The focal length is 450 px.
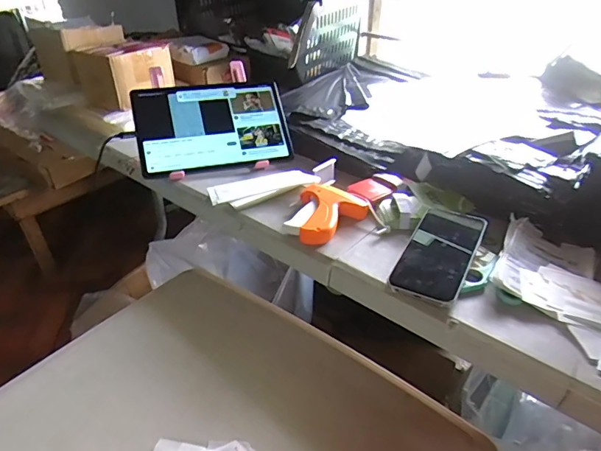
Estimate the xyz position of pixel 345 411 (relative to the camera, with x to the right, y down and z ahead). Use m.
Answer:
(0.047, 0.192, 0.467)

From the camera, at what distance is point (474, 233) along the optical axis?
0.559 meters

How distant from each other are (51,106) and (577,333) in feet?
2.874

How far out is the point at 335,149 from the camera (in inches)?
29.32

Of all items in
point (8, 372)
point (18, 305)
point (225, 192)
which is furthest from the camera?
point (18, 305)

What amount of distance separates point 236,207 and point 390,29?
2.096 feet

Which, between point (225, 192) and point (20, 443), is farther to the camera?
point (225, 192)

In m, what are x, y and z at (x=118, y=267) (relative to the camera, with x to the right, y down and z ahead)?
(-0.612, 0.140, 1.515)

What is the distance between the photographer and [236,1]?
1071mm

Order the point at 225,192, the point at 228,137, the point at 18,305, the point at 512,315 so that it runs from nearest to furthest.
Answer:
the point at 512,315
the point at 225,192
the point at 228,137
the point at 18,305

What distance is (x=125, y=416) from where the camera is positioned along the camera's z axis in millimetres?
467

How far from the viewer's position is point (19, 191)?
1275 millimetres

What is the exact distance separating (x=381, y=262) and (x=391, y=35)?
2.299ft

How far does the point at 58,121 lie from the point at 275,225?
1.773 ft

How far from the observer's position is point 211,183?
2.326 ft

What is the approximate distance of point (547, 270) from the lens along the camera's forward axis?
53.1cm

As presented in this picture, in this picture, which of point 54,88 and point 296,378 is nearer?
point 296,378

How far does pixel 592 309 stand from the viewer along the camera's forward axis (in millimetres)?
479

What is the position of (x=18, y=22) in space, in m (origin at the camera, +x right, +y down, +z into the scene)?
(-1.246, -0.898, 1.996)

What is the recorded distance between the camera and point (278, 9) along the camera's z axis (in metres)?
0.976

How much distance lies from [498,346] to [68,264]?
1.412 m

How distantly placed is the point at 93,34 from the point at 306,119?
1.445 ft

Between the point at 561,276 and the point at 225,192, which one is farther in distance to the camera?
the point at 225,192
